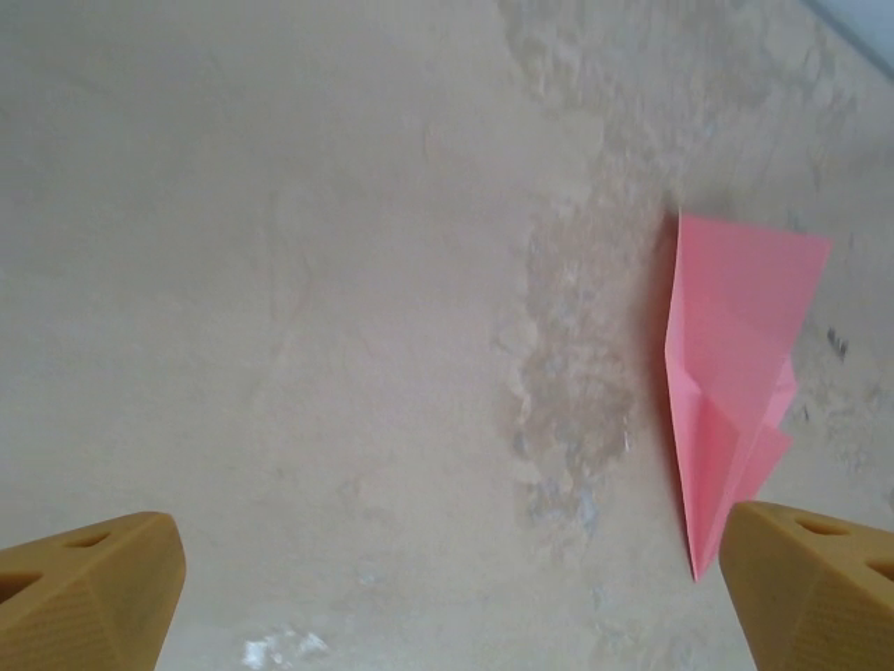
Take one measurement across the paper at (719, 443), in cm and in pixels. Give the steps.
True size ≈ 19.9 cm
Edge pixels: (697, 579), (756, 226)
Apparent size = √((756 - 697)² + (579 - 226)²) = 358 px
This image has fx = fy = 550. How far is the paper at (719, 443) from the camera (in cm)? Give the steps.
Depth = focal length × true size / apparent size = 550 × 19.9 / 358 = 30.6 cm
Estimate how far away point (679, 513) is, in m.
0.30
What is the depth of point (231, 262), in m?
0.20
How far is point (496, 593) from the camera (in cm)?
23.8
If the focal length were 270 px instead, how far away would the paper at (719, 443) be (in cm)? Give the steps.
Depth = focal length × true size / apparent size = 270 × 19.9 / 358 = 15.0 cm
